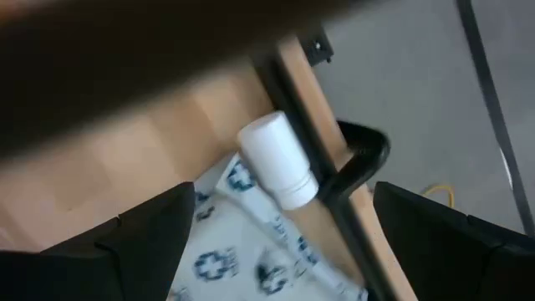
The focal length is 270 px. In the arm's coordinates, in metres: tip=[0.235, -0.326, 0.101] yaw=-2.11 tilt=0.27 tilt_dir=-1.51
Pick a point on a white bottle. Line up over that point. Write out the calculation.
White bottle: pixel (276, 159)
Spot straight below the gripper: (257, 157)
Offset right in the image ~ 0.011 m
Offset up in the image ~ -0.001 m
Image right, in the arm's axes = (cos(yaw), sin(yaw)) = (cos(-2.11), sin(-2.11)) = (-0.513, -0.858)
Image up, in the arm's axes = (-sin(yaw), cos(yaw)) = (0.858, -0.513)
Move = offset right * image right + offset up * image up = 0.011 * (-0.513, -0.858) + (-0.001) * (0.858, -0.513) = (-0.007, -0.009) m
Goal = tip + move = (0.235, -0.326) + (-0.007, -0.009) = (0.228, -0.335) m
Distance to move = sqrt((-0.007)**2 + (-0.009)**2) = 0.011 m
Lined up already (within 0.02 m)? 0.011 < 0.02, so yes
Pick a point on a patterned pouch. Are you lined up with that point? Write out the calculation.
Patterned pouch: pixel (250, 250)
Spot straight below the gripper: (257, 157)
Offset right in the image ~ -0.007 m
Offset up in the image ~ -0.062 m
Image right, in the arm's axes = (cos(yaw), sin(yaw)) = (cos(-2.11), sin(-2.11)) = (-0.513, -0.858)
Image up, in the arm's axes = (-sin(yaw), cos(yaw)) = (0.858, -0.513)
Move = offset right * image right + offset up * image up = -0.007 * (-0.513, -0.858) + (-0.062) * (0.858, -0.513) = (-0.050, 0.038) m
Goal = tip + move = (0.235, -0.326) + (-0.050, 0.038) = (0.185, -0.288) m
Distance to move = sqrt((-0.050)**2 + 0.038**2) = 0.063 m
Lined up (within 0.02 m)? 0.063 >= 0.02, so no
